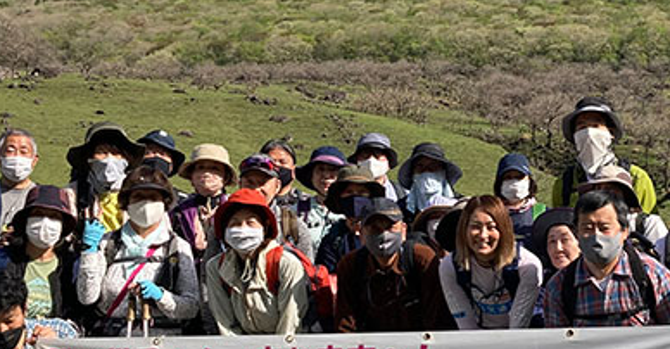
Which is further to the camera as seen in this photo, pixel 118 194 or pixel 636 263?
pixel 118 194

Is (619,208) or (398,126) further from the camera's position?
(398,126)

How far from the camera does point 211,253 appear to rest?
26.5 feet

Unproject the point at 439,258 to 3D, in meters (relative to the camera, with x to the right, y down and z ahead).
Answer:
(0.75, 0.60, 7.54)

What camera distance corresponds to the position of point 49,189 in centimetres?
790

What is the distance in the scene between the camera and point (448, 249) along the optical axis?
7754 mm

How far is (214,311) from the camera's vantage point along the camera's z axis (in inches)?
295

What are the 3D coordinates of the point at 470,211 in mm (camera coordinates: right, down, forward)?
(898, 249, 6983)

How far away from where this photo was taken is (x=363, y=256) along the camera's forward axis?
750cm

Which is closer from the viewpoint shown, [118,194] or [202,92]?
[118,194]

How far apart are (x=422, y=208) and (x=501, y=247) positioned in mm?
2316

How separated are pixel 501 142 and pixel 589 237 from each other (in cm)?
3724

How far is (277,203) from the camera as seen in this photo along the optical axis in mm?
9543

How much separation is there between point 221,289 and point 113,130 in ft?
7.82

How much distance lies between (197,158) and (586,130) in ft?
10.9

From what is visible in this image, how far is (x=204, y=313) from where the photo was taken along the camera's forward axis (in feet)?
25.3

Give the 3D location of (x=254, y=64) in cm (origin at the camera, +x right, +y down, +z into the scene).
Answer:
(-581, -819, 8054)

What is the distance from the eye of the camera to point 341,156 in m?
10.6

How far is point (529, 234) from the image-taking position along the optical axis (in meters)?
7.94

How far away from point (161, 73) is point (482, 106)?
1042 inches

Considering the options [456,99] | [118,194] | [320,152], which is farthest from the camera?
[456,99]

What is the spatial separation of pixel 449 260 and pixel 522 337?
85 cm

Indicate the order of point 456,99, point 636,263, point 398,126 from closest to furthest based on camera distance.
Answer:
point 636,263 → point 398,126 → point 456,99
